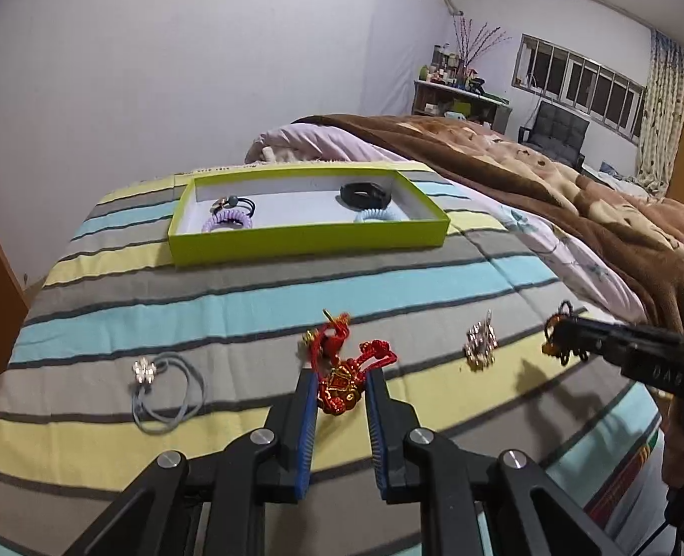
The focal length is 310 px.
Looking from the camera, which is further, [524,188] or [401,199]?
[524,188]

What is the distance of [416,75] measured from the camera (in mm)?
2092

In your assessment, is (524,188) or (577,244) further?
(524,188)

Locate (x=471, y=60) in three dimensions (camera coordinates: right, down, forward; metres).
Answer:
(1.122, -1.931, 2.023)

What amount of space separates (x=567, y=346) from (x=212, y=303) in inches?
10.63

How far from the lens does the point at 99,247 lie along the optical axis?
0.27 m

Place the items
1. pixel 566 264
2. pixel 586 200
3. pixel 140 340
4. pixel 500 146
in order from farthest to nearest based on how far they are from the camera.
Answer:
pixel 500 146
pixel 586 200
pixel 566 264
pixel 140 340

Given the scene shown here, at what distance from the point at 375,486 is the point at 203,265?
22.9cm

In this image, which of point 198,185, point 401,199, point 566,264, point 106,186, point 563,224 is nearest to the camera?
point 198,185

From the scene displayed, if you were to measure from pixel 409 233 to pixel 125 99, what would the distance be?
1216 mm

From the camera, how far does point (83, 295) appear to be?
0.21m

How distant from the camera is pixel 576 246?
49.5 cm

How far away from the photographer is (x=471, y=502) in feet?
0.16

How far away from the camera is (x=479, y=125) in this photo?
1.59 m

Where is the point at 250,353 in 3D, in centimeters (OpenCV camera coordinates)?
(-6.2, 5.0, 19.8)

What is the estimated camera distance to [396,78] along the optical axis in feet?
6.36

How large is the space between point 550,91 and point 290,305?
2.79m

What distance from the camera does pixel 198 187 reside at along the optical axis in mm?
358

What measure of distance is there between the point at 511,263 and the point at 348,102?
1.80 meters

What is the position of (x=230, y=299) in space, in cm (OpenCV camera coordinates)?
(-8.9, 1.6, 23.5)

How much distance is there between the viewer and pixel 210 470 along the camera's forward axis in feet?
0.21

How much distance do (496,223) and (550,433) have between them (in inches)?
12.38

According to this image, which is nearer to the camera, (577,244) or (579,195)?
(577,244)
